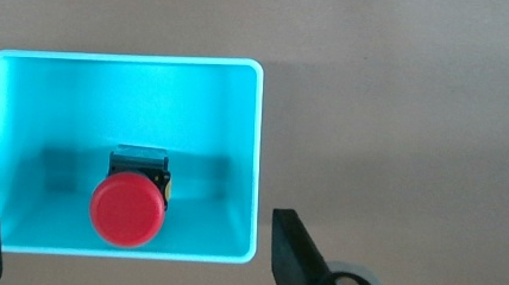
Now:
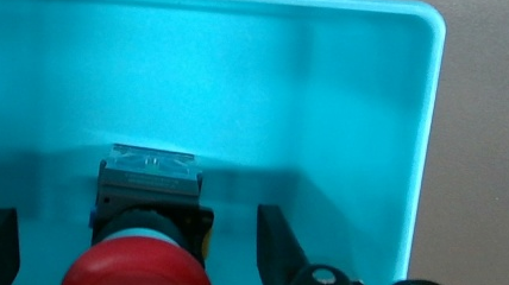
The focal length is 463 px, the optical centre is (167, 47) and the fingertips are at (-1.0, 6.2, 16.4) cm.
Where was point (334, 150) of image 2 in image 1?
[237, 140]
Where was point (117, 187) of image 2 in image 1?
[119, 161]
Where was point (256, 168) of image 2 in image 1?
[202, 156]
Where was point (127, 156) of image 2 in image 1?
[126, 149]
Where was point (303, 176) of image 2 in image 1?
[230, 160]
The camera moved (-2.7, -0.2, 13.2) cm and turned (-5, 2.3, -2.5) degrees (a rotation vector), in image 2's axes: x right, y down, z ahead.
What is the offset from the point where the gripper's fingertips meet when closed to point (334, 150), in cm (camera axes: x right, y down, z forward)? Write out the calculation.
In image 1: (237, 140)
Lens distortion: small
Without the rotation = (237, 140) rotated by (5, -2.3, 2.5) degrees = (214, 101)
Shift in x = 214 - 334 = -120 px
Pixels from centre = 214 - 167 = 47 px
Depth = (focal length · move right - pixels from centre · move ahead) / shift = (463 · (-2.7) - 47 · 13.2) / (-120) = (-1250.1 - 620.4) / (-120) = -1870.5 / (-120) = 15.6 cm
Right of the camera = (x - centre x) · depth / focal length = (334 - 167) · 15.6 / 463 = 5.6 cm
Down from the camera = (y - centre y) · depth / focal length = (150 - 47) · 15.6 / 463 = 3.5 cm
From the fingertips = (right, down, depth) - fingertips = (5.6, 3.5, 15.6) - (-1.0, 6.2, 16.4) = (6.6, -2.7, -0.8) cm
Would closing now pinch that exact spot? no
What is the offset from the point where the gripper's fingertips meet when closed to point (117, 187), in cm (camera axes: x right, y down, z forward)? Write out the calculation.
In image 1: (119, 161)
Lens distortion: small
Without the rotation = (119, 161) rotated by (5, -2.3, 2.5) degrees = (97, 117)
Shift in y = 117 - 187 = -70 px
Pixels from centre = 117 - 47 = 70 px
Depth = (focal length · move down - pixels from centre · move ahead) / shift = (463 · (-0.2) - 70 · 13.2) / (-70) = (-92.6 - 924) / (-70) = -1016.6 / (-70) = 14.5 cm
Right of the camera = (x - centre x) · depth / focal length = (117 - 167) · 14.5 / 463 = -1.6 cm
Down from the camera = (y - centre y) · depth / focal length = (187 - 47) · 14.5 / 463 = 4.4 cm
From the fingertips = (right, down, depth) - fingertips = (-1.6, 4.4, 14.5) - (-1.0, 6.2, 16.4) = (-0.6, -1.8, -1.9) cm
Would closing now pinch that exact spot? no
